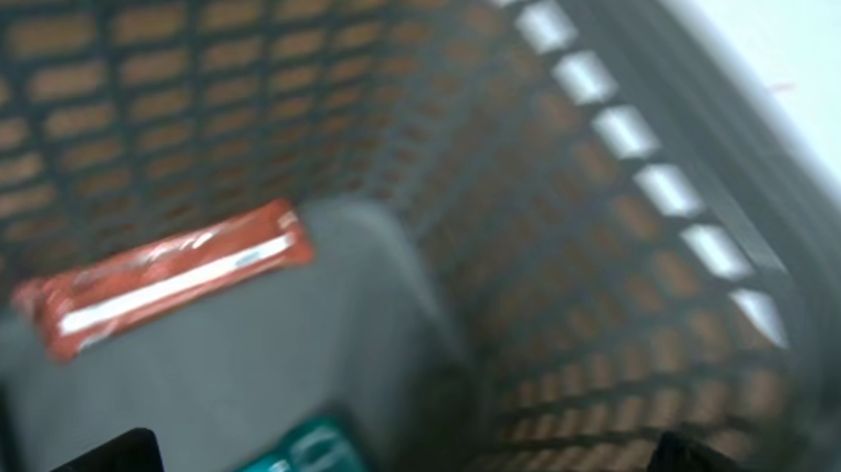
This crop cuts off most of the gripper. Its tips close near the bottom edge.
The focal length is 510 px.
How much do the fingers need to go left or right to get in line with the long red packet seen at (85, 304)? No need to be exact.

left: 195 millimeters

how far forward must the claw go to be level with the long red packet seen at (85, 304)
No need to be exact.

203 millimeters

